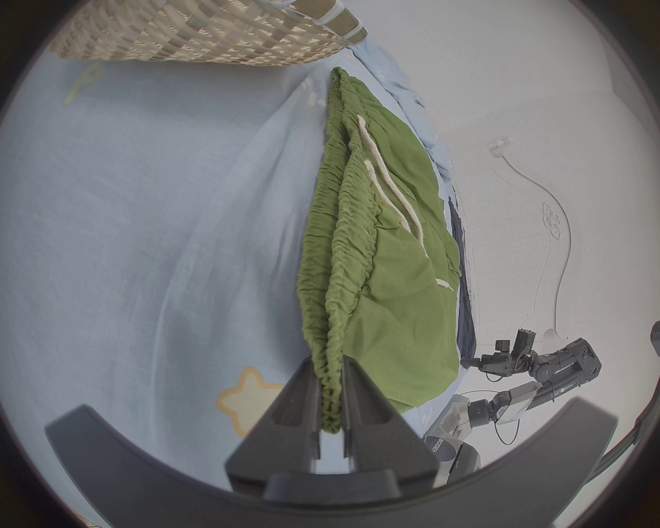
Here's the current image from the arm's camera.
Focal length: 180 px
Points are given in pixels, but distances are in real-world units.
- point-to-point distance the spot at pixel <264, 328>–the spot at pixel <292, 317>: 17 mm
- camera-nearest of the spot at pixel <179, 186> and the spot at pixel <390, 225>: the spot at pixel <179, 186>
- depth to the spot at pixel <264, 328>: 81 mm
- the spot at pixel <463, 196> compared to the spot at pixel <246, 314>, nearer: the spot at pixel <246, 314>
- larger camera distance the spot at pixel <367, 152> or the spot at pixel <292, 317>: the spot at pixel <367, 152>
